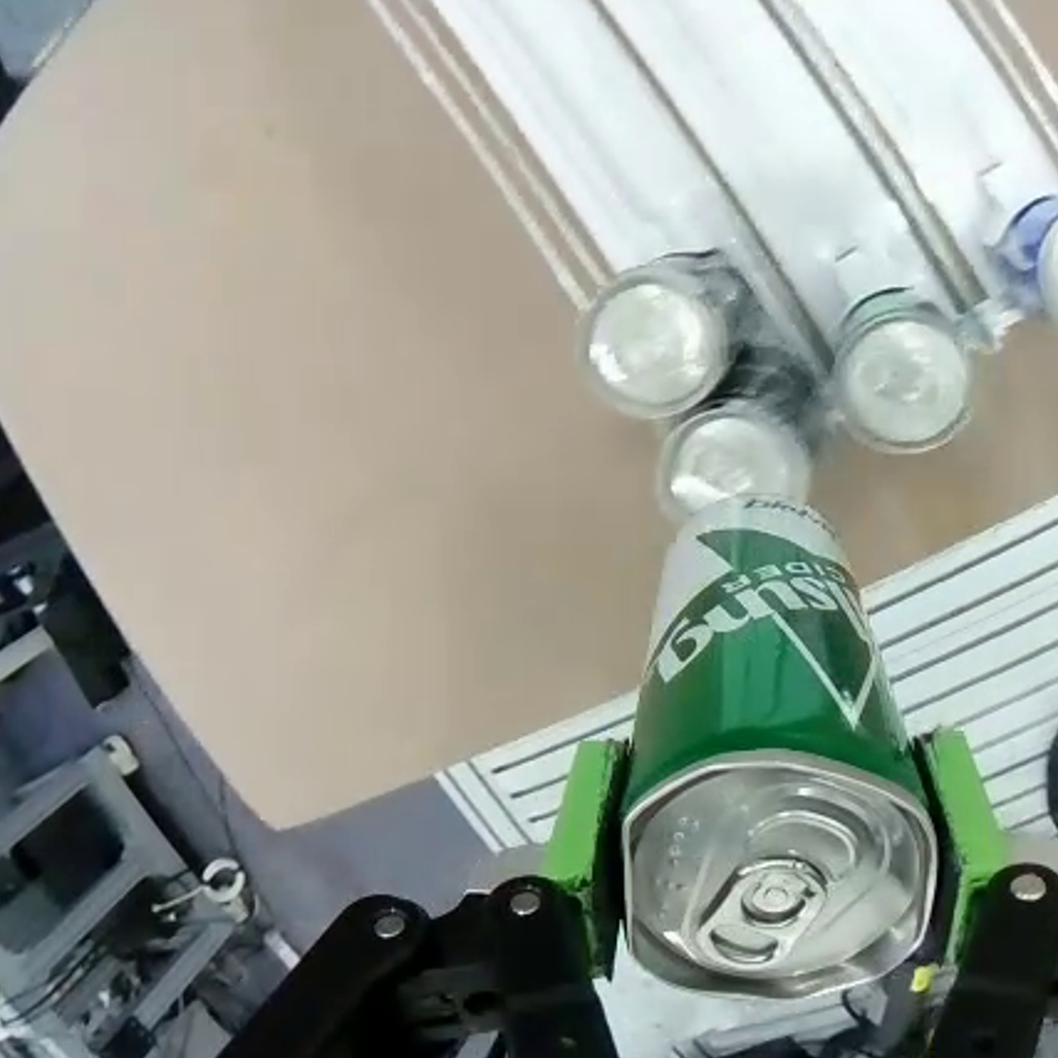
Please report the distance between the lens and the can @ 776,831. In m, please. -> 0.112 m
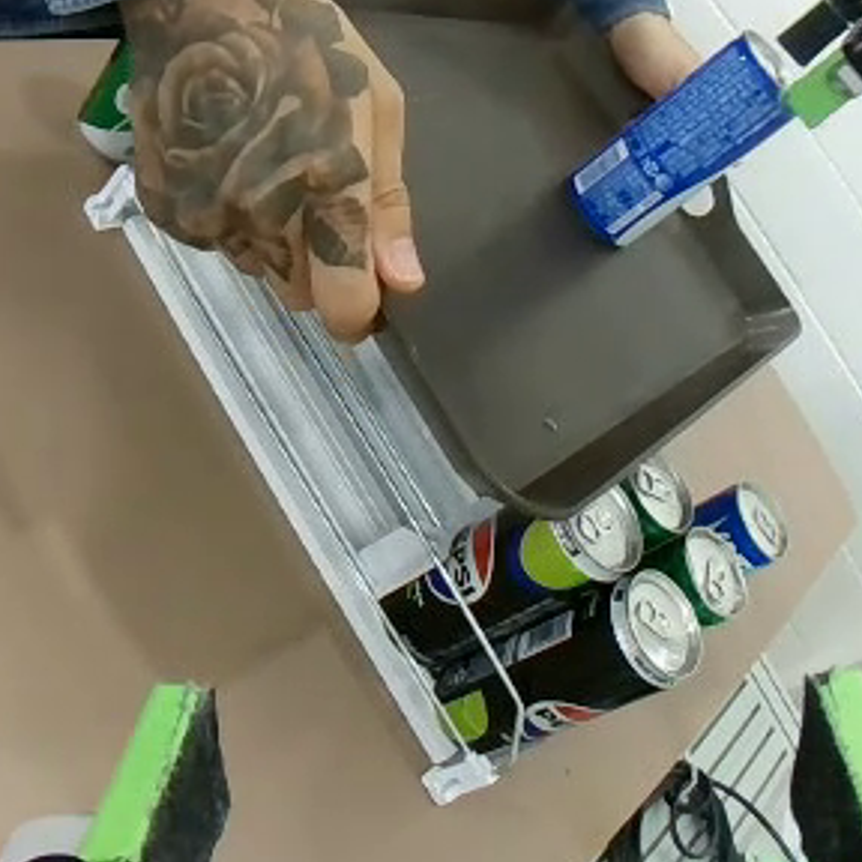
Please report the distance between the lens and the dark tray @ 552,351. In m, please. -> 0.490 m
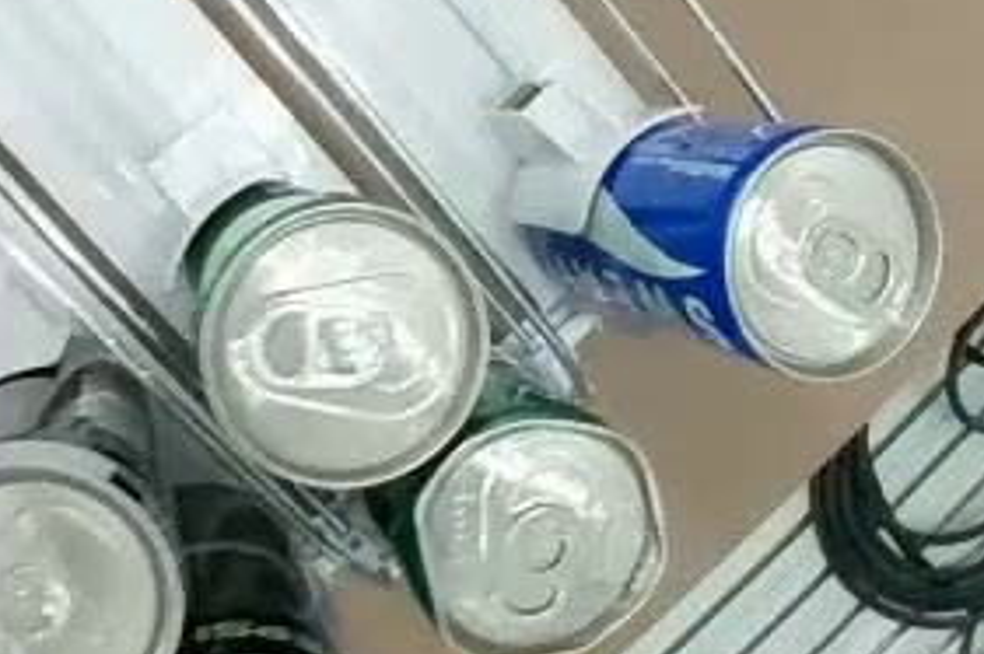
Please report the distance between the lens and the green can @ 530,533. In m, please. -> 0.239 m
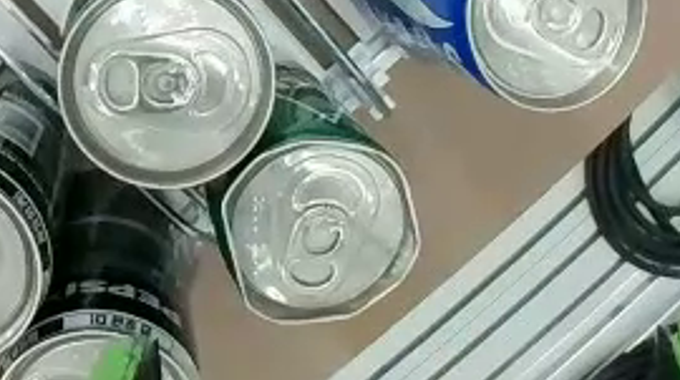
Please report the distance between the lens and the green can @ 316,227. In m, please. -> 0.224 m
